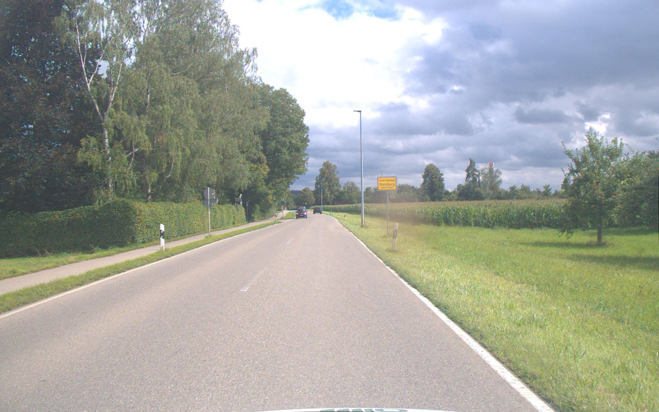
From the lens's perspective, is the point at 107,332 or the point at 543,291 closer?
the point at 107,332

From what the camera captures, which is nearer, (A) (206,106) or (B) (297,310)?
(B) (297,310)

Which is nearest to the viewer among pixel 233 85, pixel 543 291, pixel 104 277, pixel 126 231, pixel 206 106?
pixel 543 291

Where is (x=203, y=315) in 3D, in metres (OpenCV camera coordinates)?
(-1.84, 1.49, 7.71)

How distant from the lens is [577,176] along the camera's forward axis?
94.0 feet

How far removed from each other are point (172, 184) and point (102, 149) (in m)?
6.37

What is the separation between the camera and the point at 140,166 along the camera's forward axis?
42.6 metres

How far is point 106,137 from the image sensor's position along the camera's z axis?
3476cm

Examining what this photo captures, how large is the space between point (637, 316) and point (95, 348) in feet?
23.8

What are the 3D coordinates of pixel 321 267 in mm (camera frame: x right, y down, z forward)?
(-331, 1521, 13650)

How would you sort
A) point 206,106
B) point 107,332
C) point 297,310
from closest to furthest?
point 107,332
point 297,310
point 206,106

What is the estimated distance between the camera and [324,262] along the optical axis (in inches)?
586

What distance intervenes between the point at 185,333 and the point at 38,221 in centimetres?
2869

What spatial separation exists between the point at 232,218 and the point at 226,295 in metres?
54.1

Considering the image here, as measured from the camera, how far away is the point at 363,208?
39.5m

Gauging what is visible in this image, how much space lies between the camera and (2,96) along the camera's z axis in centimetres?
3011

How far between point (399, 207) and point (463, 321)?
58.4m

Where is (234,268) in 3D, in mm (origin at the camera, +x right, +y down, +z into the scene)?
(-2402, 1514, 13321)

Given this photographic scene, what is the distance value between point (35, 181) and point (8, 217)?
5745mm

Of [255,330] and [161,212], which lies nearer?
[255,330]

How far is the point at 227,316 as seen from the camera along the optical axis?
7.55 metres

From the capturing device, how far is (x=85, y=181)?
35195 millimetres

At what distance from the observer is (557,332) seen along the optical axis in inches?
266
